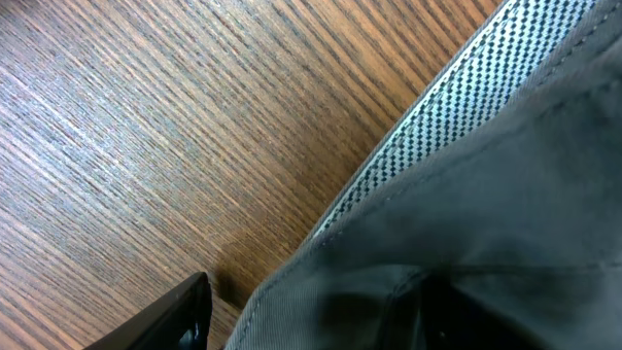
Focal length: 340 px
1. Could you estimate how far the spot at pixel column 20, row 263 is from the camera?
It's 10.5 cm away.
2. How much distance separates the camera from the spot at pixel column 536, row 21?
Looks like 7.6 cm.
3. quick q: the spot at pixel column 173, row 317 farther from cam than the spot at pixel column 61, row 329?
nope
